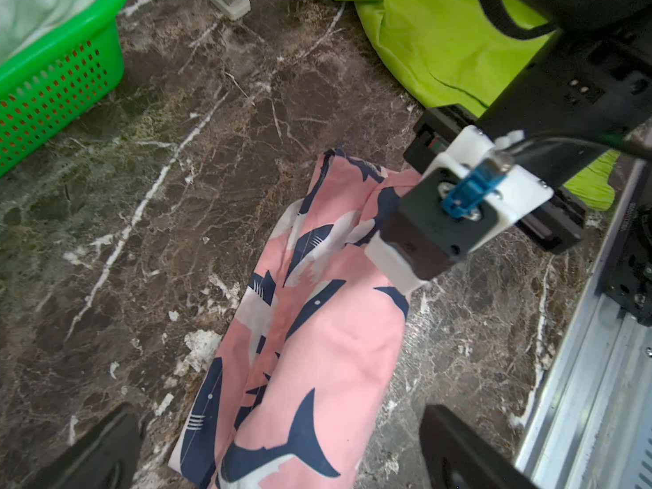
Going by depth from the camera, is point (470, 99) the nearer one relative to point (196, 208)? no
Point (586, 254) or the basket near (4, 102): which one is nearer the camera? the basket near (4, 102)
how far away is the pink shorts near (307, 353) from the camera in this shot 19.4 centimetres
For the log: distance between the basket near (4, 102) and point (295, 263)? 25.4 centimetres
